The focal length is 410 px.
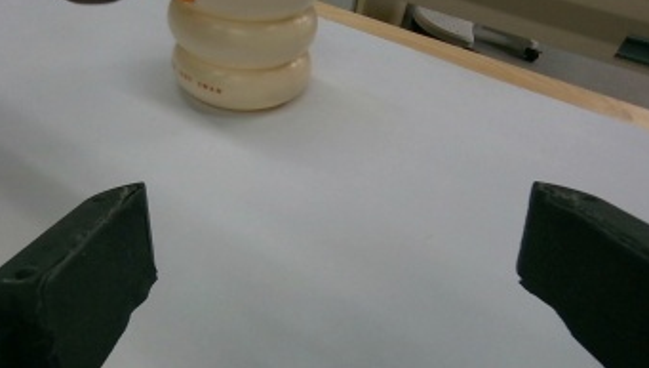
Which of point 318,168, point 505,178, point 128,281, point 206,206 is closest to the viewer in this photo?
point 128,281

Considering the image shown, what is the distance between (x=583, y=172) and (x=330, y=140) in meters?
0.18

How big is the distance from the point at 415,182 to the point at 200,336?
158mm

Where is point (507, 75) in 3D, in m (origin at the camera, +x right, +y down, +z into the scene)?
(0.188, -0.112, 0.435)

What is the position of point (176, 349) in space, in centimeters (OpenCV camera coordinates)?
(-6.0, 6.7, 16.4)

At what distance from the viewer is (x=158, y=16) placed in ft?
1.27

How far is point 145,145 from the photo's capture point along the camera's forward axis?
0.818ft

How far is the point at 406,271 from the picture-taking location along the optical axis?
0.21 metres

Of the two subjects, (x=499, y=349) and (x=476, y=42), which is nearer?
(x=499, y=349)

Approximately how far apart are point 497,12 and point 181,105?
1.28 meters

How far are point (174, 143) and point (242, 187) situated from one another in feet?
0.19

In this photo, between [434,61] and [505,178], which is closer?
[505,178]

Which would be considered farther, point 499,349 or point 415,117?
point 415,117

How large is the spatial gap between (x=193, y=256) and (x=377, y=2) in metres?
1.57

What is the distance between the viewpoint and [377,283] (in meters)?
0.20

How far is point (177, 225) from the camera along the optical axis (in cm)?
20.9

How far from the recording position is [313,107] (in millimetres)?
309

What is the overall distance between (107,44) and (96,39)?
0.01m

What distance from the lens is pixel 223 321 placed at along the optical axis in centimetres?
17.7

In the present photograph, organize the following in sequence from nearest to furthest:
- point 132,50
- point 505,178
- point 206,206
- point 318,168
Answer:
point 206,206 → point 318,168 → point 505,178 → point 132,50

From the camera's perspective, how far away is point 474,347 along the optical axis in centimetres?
18.8

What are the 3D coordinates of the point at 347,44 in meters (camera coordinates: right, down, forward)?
(0.022, -0.135, 0.400)

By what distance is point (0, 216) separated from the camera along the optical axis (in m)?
0.20
